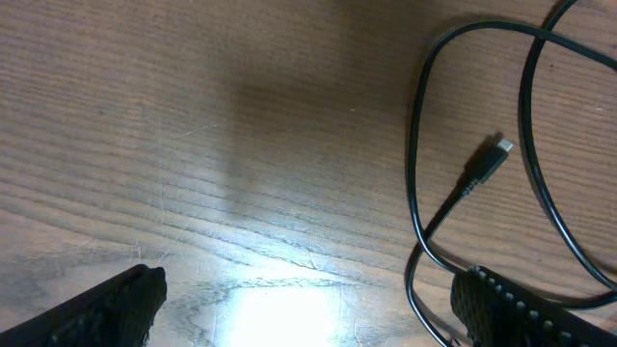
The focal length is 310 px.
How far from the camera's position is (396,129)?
174mm

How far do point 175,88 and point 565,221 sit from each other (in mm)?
236

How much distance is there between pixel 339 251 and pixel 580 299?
154 mm

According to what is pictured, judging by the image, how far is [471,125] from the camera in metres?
0.18

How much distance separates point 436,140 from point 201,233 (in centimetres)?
14.1

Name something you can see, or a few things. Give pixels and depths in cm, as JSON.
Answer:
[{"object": "small black plug", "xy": [487, 164], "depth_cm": 17.1}]

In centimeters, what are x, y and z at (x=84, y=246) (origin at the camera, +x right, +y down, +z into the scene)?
(-12.5, 4.0, 17.1)

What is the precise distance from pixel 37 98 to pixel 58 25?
3.9 centimetres

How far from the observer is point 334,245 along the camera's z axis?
0.585 feet

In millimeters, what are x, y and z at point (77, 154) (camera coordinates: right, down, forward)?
(-125, -10, 166)

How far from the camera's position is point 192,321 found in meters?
0.18

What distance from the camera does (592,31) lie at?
0.573ft

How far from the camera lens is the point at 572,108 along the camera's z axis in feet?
0.58

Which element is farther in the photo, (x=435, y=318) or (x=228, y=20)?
(x=435, y=318)

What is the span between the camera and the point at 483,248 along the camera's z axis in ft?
0.60

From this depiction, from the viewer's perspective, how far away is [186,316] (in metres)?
0.18
